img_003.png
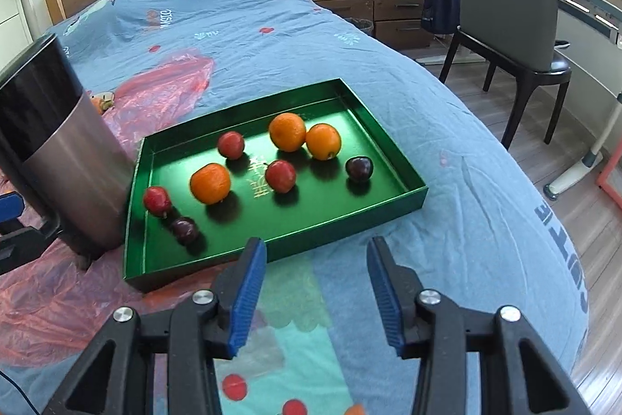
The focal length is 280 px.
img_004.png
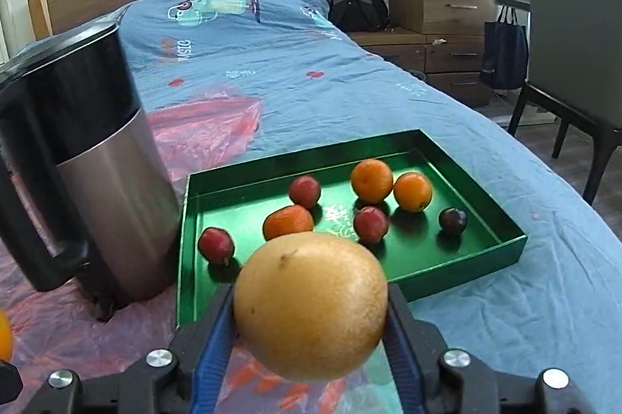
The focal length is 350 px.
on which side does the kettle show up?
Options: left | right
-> left
